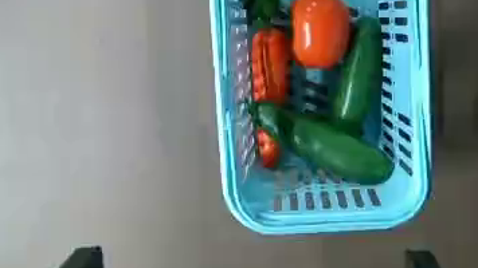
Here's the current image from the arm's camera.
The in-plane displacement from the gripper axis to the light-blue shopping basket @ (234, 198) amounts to 4.1 centimetres left and 10.0 centimetres down.
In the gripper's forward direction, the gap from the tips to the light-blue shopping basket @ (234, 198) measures 31.9 centimetres.
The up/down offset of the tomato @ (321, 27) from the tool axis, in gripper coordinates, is 5.7 centimetres up.
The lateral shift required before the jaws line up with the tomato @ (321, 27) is 4.4 centimetres right.
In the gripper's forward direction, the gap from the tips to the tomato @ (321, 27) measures 40.2 centimetres.
